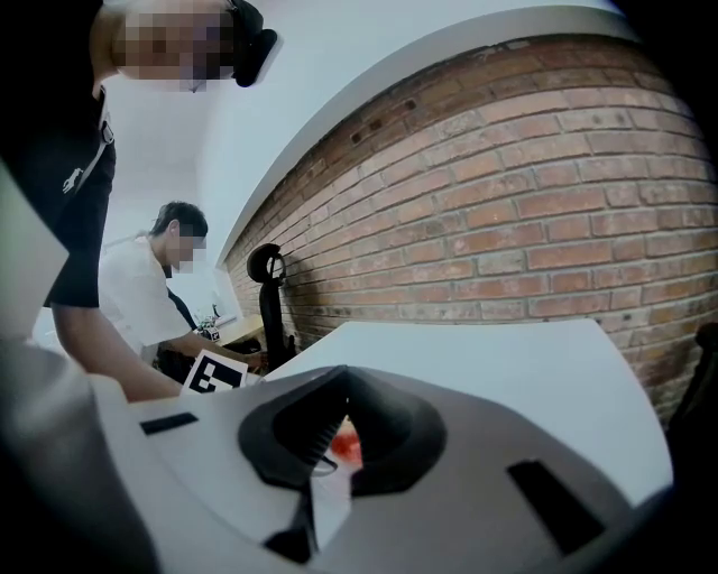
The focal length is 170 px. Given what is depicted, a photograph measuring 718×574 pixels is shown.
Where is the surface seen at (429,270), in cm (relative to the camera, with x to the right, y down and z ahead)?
(19.6, -3.8, 43.9)

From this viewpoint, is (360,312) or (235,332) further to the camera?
(235,332)

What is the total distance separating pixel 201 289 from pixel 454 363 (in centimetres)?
242.5

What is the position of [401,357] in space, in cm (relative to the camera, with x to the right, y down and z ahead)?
(10.6, 17.3, 38.3)

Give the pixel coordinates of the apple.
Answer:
(346, 443)

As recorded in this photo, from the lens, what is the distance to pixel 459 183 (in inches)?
12.88

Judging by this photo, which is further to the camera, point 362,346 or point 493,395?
point 362,346

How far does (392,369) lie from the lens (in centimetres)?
35.2

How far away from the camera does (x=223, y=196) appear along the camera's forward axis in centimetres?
89.7

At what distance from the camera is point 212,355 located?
0.155m

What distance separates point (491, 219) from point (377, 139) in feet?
1.227

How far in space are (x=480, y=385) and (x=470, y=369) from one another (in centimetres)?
4.4

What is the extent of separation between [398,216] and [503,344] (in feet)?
1.329

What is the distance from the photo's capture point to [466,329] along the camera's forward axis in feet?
1.294

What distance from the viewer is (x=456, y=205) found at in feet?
1.145

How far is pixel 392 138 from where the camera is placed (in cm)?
37.6

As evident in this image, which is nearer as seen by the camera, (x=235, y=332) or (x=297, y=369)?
(x=297, y=369)

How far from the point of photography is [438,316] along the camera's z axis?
45.9cm
